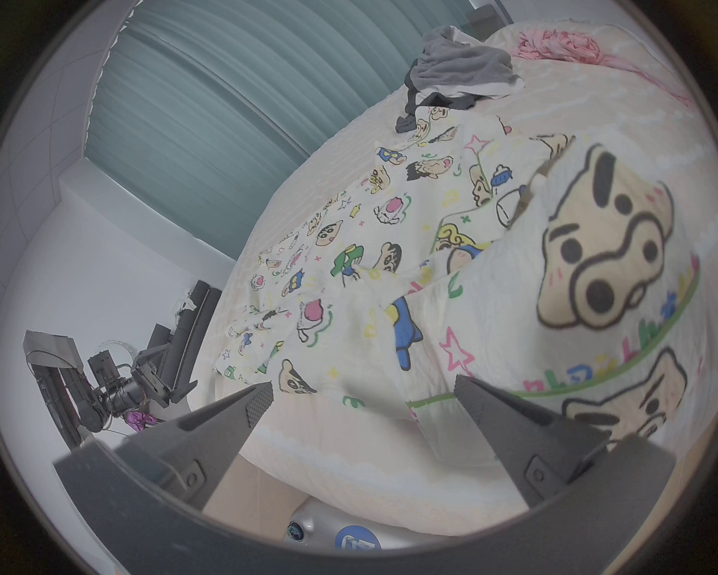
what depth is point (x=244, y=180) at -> The camera is 1446 mm from point (x=244, y=180).
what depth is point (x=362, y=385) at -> The camera is 109 mm from point (x=362, y=385).
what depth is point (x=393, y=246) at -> The camera is 179 mm from point (x=393, y=246).
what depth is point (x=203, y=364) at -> The camera is 488 mm from point (x=203, y=364).
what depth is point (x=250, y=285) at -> The camera is 390 mm from point (x=250, y=285).
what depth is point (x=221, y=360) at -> The camera is 306 mm from point (x=221, y=360).
